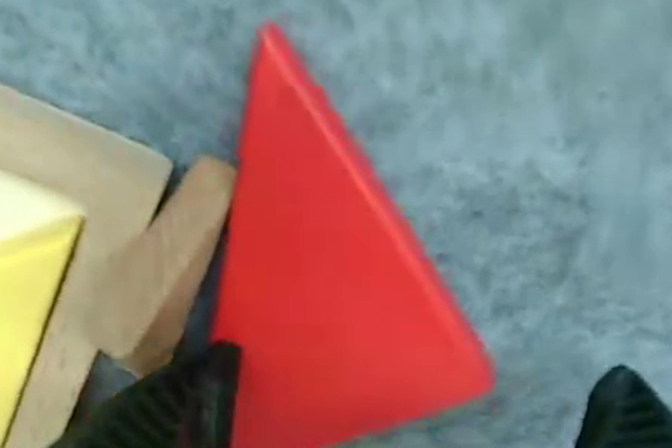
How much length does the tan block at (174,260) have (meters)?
around 0.034 m
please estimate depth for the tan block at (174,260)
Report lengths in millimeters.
around 101 mm
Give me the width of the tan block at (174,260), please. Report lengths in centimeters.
around 1.3 cm
